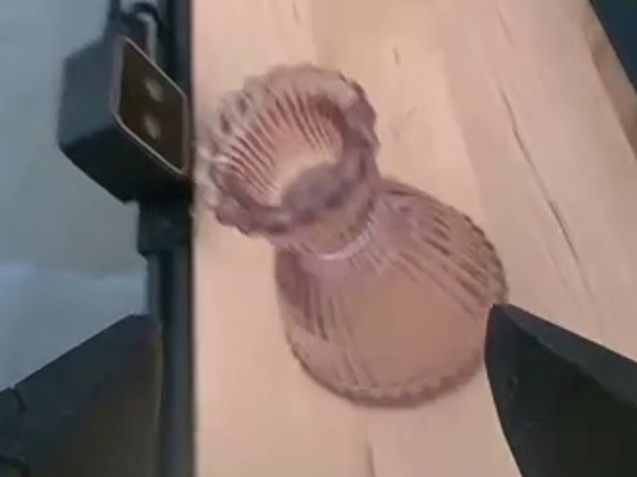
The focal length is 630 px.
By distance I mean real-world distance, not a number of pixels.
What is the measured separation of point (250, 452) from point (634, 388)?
0.459 feet

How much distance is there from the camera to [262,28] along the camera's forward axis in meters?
0.275

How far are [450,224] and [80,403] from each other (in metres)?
0.141

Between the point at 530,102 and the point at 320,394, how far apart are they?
4.65 inches

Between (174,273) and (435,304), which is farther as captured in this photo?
(174,273)

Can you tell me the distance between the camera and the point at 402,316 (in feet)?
0.603

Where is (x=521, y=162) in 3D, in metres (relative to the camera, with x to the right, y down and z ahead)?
(0.064, -0.024, 0.206)

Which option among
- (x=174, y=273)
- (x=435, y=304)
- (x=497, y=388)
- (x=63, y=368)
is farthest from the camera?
(x=174, y=273)

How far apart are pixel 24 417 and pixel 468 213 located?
0.164 metres

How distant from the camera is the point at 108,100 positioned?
0.669ft

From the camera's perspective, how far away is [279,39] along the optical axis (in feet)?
0.880

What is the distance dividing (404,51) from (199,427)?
0.156 m

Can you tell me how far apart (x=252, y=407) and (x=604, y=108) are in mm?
147

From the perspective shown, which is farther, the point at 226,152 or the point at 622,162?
the point at 622,162

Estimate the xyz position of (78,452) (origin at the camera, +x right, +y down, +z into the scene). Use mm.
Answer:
(-26, 23, 67)

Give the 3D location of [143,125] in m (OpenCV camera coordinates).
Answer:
(-0.061, -0.039, 0.215)

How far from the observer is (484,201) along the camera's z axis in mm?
205

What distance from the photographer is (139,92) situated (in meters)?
0.220

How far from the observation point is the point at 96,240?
1386 mm

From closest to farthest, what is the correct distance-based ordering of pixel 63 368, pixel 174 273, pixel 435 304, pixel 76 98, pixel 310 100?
pixel 63 368 → pixel 310 100 → pixel 435 304 → pixel 76 98 → pixel 174 273

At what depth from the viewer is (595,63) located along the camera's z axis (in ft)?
0.697

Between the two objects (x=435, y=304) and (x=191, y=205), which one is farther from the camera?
(x=191, y=205)

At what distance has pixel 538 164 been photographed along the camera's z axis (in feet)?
0.669
